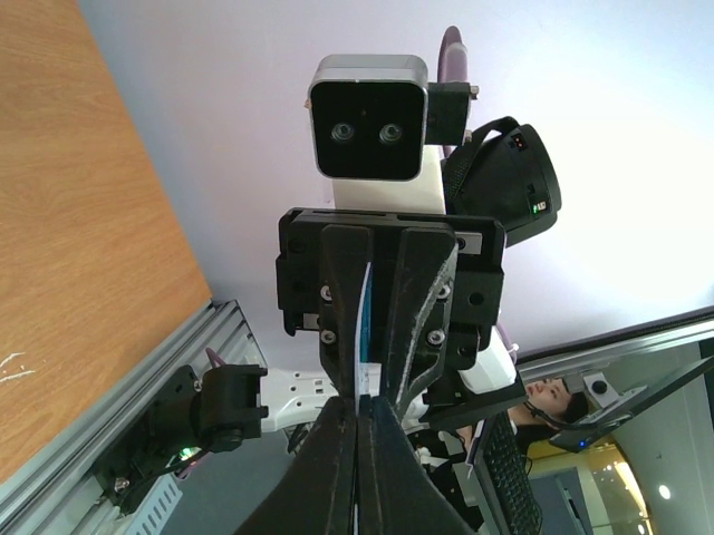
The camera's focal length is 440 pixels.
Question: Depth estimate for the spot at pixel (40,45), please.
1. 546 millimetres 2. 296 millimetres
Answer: 1. 546 millimetres

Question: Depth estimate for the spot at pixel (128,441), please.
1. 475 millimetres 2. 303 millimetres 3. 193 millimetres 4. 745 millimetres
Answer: 1. 475 millimetres

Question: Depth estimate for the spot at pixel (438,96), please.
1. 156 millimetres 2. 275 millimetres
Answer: 1. 156 millimetres

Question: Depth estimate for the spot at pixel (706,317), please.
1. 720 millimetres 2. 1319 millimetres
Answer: 1. 720 millimetres

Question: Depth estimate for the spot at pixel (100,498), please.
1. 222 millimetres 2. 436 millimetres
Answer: 2. 436 millimetres

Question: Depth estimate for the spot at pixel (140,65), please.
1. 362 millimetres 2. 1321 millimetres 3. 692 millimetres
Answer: 3. 692 millimetres

